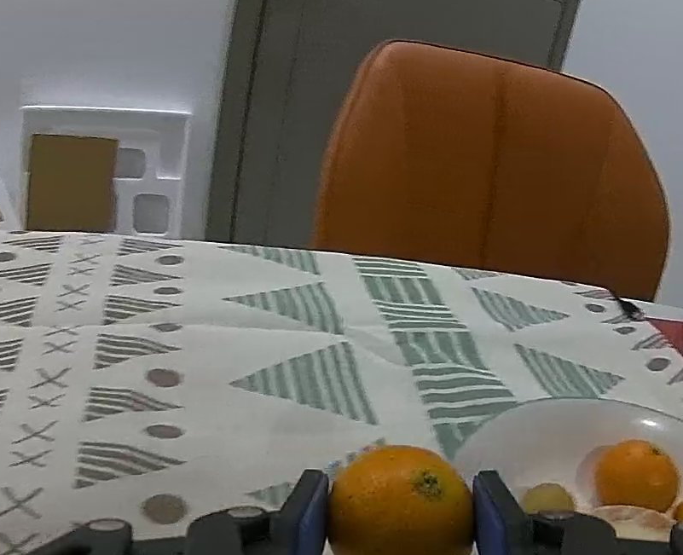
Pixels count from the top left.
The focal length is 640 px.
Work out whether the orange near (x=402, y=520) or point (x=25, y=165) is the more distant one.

point (x=25, y=165)

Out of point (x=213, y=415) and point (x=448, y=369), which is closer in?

point (x=213, y=415)

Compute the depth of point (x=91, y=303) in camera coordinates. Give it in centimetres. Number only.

37.8

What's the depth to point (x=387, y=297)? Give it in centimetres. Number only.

44.9

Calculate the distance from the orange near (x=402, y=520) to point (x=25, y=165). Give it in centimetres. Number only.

166.3

